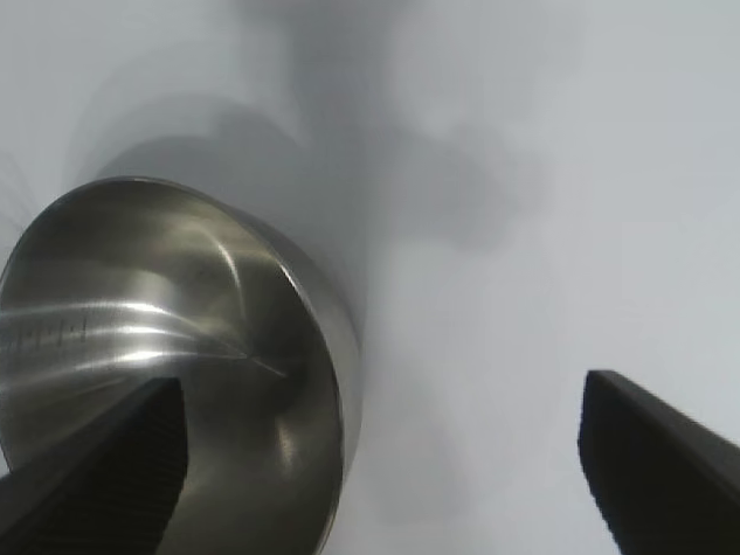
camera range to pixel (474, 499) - 31 cm
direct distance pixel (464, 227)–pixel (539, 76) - 8 cm
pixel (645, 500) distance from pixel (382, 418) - 23 cm
